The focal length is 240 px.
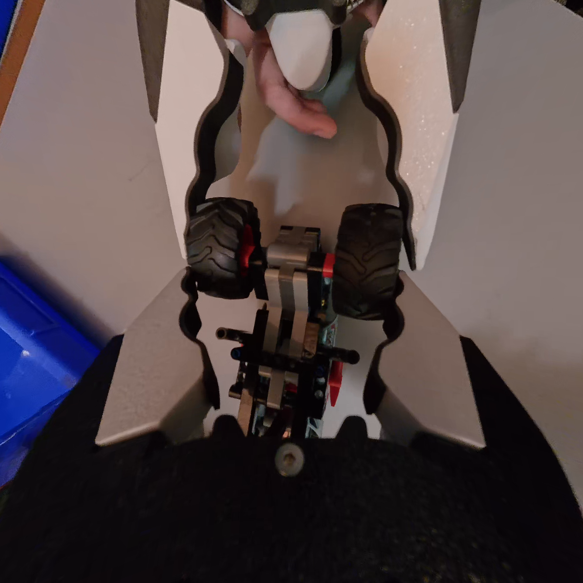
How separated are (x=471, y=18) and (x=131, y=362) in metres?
0.153

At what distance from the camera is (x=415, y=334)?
0.086 m

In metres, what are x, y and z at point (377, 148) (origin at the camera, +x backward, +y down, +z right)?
(-0.182, -0.107, 0.064)

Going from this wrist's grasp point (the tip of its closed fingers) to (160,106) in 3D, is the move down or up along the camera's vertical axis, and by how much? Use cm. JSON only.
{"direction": "up", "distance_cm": 6.3}

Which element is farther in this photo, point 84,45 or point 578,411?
point 84,45

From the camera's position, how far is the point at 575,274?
0.553 feet

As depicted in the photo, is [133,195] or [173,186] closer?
[173,186]

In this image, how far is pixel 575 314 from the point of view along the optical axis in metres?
0.172

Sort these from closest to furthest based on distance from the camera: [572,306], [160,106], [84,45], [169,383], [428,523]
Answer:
1. [428,523]
2. [169,383]
3. [160,106]
4. [572,306]
5. [84,45]

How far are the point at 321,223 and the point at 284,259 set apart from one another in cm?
8.4

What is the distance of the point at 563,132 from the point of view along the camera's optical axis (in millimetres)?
160

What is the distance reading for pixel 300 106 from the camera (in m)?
0.152

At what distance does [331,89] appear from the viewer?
0.598 ft

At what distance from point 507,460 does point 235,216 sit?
12.3cm

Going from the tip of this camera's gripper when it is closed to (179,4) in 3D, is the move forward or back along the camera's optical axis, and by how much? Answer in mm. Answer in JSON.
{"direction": "back", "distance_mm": 65}

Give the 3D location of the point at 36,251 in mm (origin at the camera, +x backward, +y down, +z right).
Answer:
(-253, -41, -264)

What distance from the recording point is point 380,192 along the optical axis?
186mm

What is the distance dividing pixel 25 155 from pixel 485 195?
0.410 metres

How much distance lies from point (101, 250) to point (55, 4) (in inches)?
8.37

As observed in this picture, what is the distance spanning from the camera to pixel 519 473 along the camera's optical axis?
0.169 ft

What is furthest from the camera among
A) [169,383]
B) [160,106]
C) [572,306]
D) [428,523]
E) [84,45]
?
[84,45]

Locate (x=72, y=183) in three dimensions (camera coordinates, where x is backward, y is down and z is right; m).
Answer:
(-0.235, -0.104, -0.210)

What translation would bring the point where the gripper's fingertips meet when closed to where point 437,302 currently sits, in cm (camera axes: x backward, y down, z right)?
(-3.6, 2.3, 11.2)

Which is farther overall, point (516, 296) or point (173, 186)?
point (516, 296)

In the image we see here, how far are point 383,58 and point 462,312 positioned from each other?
6.72 inches

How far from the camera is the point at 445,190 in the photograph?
0.177m

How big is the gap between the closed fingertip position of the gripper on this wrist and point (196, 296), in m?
0.058
